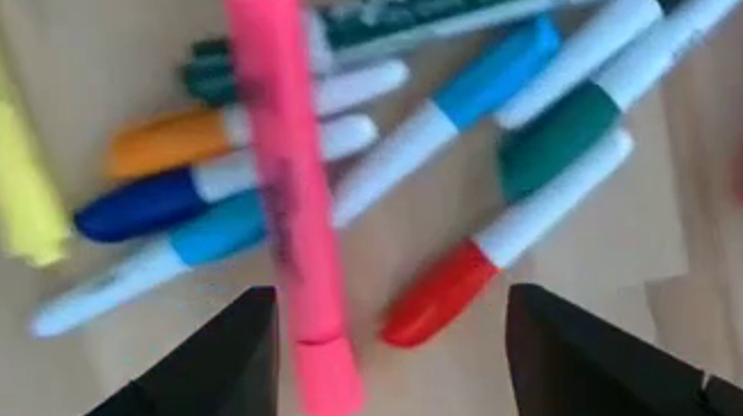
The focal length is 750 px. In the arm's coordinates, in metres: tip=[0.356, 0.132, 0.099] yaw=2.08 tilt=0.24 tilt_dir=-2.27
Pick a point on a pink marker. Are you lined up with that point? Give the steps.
Pink marker: at (293, 204)
Going straight down, the gripper lands at: (409, 213)
Error right in the picture ≈ -0.029 m
Error up in the picture ≈ 0.006 m
Picture right, in the arm's axes = (cos(yaw), sin(yaw)) = (cos(2.08), sin(2.08)) = (-0.487, 0.873)
Picture up, in the arm's axes = (-sin(yaw), cos(yaw)) = (-0.873, -0.487)
Move = error right × picture right + error up × picture up = -0.029 × (-0.487, 0.873) + 0.006 × (-0.873, -0.487) = (0.009, -0.028) m
Goal = tip + move = (0.356, 0.132) + (0.009, -0.028) = (0.365, 0.104) m
Distance to move = √(0.009² + (-0.028)²) = 0.029 m
Lined up (within 0.02 m)? 0.029 ≥ 0.02, so no
